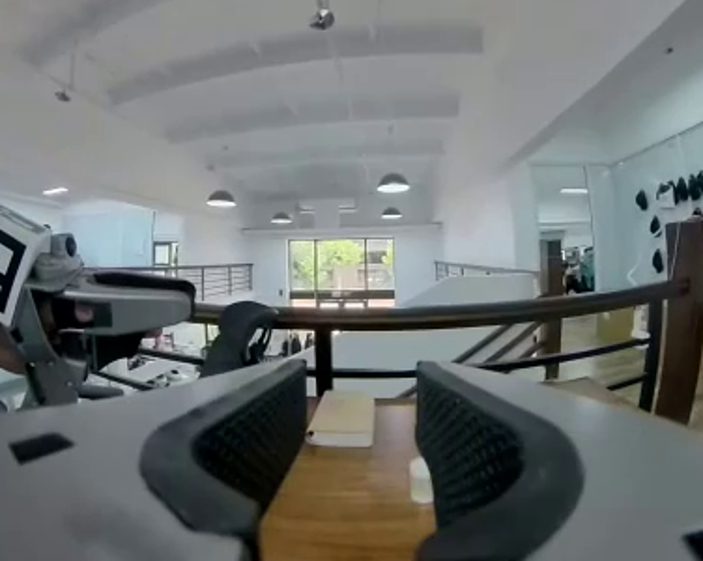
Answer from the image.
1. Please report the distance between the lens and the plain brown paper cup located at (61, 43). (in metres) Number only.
Not in frame
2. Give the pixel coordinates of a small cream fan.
Not visible
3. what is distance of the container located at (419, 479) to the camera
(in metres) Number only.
0.47
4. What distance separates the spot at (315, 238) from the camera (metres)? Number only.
5.87
